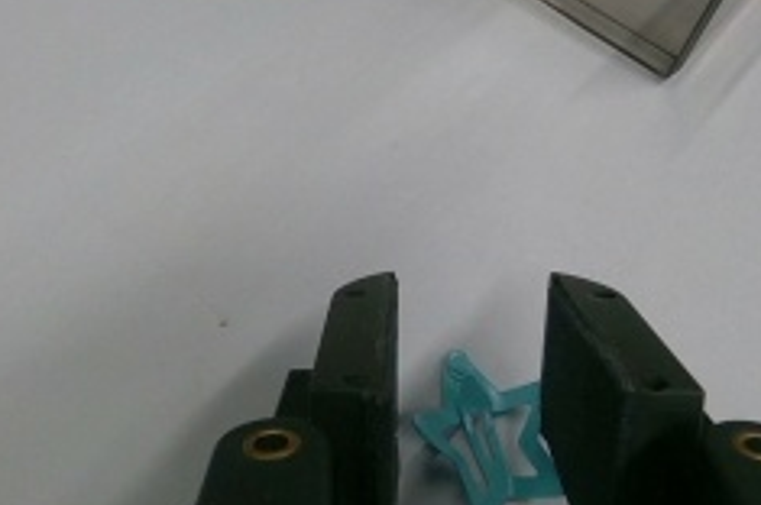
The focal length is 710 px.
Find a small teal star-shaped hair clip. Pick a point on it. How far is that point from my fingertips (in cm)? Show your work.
Where the fingertips would meet: pixel (471, 335), depth: about 11.4 cm
Small teal star-shaped hair clip: pixel (471, 409), depth: about 12.0 cm
Forward = object depth - fingertip depth = 12.0 - 11.4 = 0.6 cm
Right of the fingertips: about 0.1 cm
Down from the fingertips: about 1.3 cm
Total distance = sqrt(forward^2 + right^2 + down^2) = sqrt(0.6^2 + 0.1^2 + 1.3^2) = 1.4 cm
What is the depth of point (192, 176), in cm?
13.9
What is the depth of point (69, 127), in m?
0.141
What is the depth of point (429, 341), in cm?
12.7
